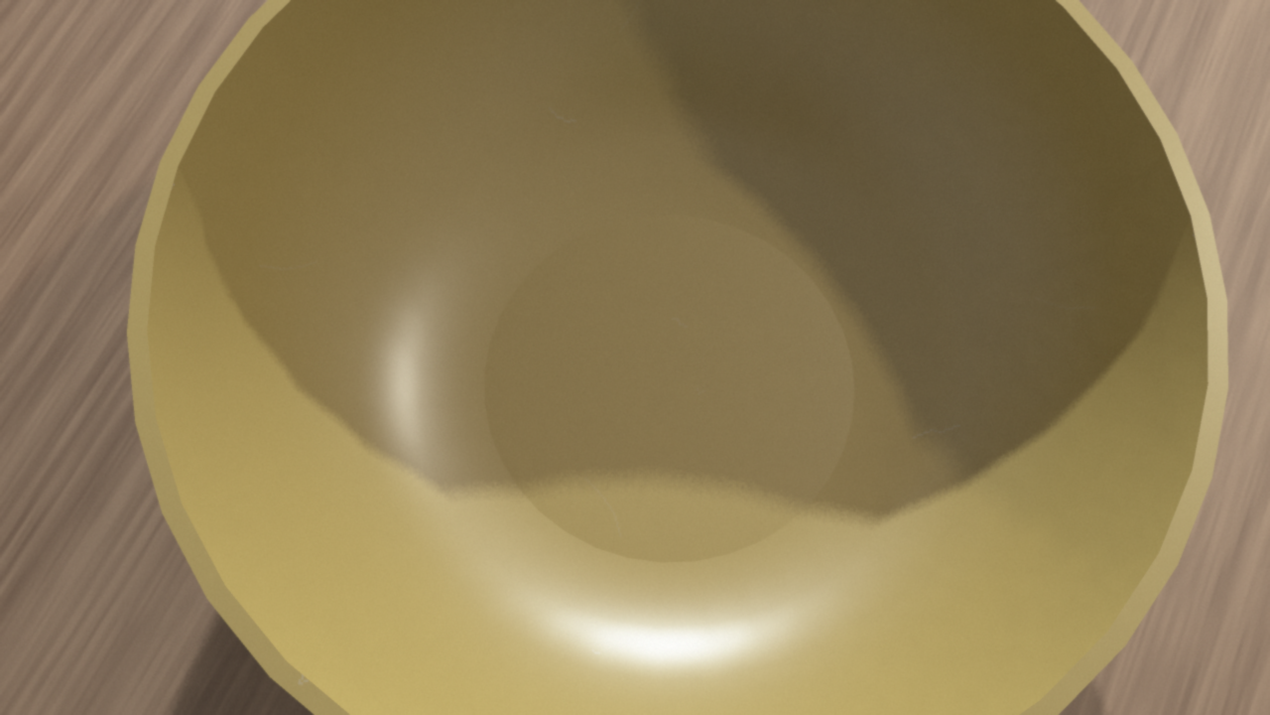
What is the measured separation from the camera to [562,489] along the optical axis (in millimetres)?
257

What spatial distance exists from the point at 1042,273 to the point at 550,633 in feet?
0.35

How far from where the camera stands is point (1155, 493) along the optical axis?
216 millimetres

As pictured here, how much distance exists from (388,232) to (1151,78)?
158 millimetres

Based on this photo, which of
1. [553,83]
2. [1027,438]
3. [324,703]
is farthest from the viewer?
[553,83]

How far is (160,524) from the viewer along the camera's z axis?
10.15 inches

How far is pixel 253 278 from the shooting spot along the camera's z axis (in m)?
0.24

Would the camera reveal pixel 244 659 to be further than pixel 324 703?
Yes

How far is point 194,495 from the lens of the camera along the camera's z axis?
0.21 meters

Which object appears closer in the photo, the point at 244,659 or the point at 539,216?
the point at 244,659

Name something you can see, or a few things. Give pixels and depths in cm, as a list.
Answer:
- bowl (678,354): 26.7 cm

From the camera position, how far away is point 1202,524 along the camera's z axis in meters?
0.26

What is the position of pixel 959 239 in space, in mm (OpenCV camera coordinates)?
(60, -22, 264)

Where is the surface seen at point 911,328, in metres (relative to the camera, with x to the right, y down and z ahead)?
(0.051, -0.005, 0.267)

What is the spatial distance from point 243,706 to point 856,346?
127 millimetres

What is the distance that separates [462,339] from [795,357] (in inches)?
2.43

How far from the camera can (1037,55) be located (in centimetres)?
24.7

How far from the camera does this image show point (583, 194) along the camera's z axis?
0.28m
